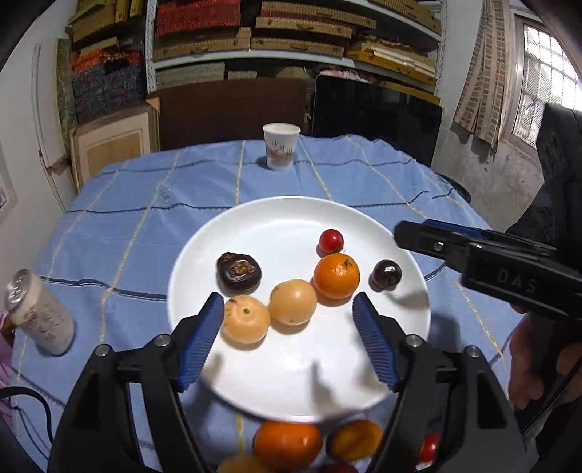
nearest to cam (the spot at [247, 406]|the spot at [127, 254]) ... the spot at [247, 406]
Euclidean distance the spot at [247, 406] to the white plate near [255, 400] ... 9 millimeters
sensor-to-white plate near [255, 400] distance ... 125 millimeters
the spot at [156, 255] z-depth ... 250 millimeters
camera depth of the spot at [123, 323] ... 173 millimeters
